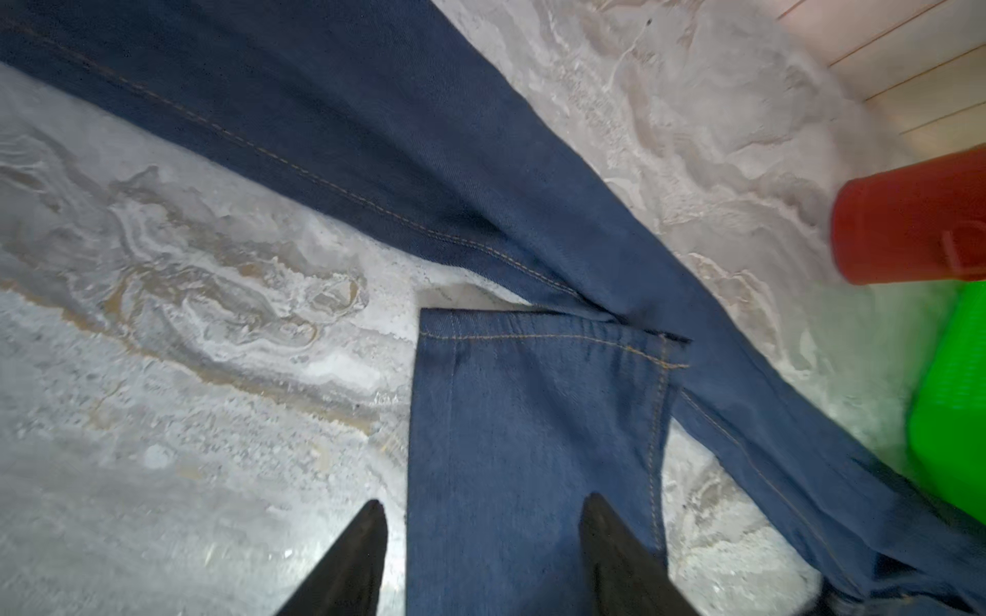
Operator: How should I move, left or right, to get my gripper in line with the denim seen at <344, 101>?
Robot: left
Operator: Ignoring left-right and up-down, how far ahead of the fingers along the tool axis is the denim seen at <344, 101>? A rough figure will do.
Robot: 0.13 metres
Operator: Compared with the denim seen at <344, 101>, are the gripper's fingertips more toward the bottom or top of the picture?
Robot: bottom
